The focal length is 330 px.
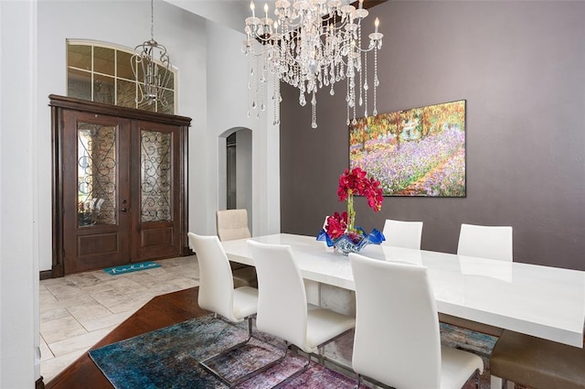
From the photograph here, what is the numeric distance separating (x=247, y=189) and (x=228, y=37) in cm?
318

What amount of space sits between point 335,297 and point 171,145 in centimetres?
458

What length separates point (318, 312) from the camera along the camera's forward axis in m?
2.05

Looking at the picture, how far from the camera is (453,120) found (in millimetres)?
3254

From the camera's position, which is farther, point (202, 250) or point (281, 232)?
point (281, 232)

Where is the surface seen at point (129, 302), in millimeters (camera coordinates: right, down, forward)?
(-1783, 1179, 3582)

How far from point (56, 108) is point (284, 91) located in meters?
3.21

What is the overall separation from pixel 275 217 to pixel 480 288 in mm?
3596

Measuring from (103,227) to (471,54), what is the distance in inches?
210

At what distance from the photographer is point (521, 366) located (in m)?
1.34

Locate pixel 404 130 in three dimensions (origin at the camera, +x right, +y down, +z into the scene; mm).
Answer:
(1233, -704, 3609)

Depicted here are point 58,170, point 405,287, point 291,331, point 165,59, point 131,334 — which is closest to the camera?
point 405,287

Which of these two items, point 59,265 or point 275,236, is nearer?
point 275,236

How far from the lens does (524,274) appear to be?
1.82 m

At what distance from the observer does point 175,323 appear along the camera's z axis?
2986 millimetres

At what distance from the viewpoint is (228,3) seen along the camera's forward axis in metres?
4.25

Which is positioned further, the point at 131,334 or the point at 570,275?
the point at 131,334

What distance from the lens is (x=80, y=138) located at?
188 inches

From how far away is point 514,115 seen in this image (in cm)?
291

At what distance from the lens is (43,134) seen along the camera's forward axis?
14.6 feet

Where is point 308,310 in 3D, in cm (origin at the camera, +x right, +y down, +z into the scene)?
(10, 74, 210)

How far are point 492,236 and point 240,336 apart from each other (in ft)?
6.86

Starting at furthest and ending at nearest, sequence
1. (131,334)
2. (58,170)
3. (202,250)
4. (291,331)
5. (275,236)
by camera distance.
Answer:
(58,170)
(275,236)
(131,334)
(202,250)
(291,331)
